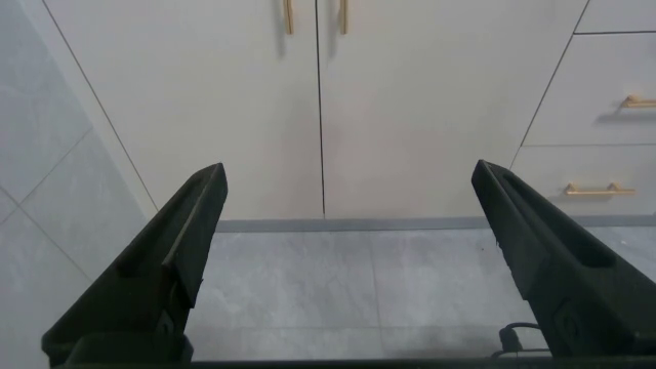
1. I'd like the distance from the camera to the double cabinet doors located at (318, 104).
a: 371 mm b: 630 mm c: 219 mm
b
2. Depth-wise, the surface at (285, 251) or the surface at (115, 182): which comes first?
a: the surface at (285, 251) b: the surface at (115, 182)
b
3. Depth comparison between the surface at (350, 109) and the surface at (338, 330): which is farther?
a: the surface at (350, 109) b: the surface at (338, 330)
b
